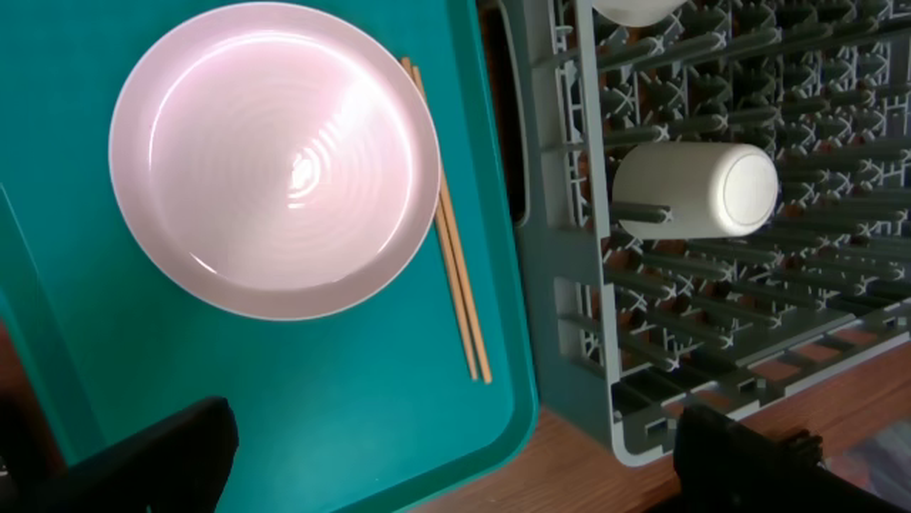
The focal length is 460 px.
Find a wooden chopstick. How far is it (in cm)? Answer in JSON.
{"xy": [453, 257], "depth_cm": 34.1}
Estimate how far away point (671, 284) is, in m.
0.31
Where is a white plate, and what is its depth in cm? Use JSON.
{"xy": [274, 150], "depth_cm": 28.6}
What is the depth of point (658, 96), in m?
0.37
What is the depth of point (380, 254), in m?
0.32
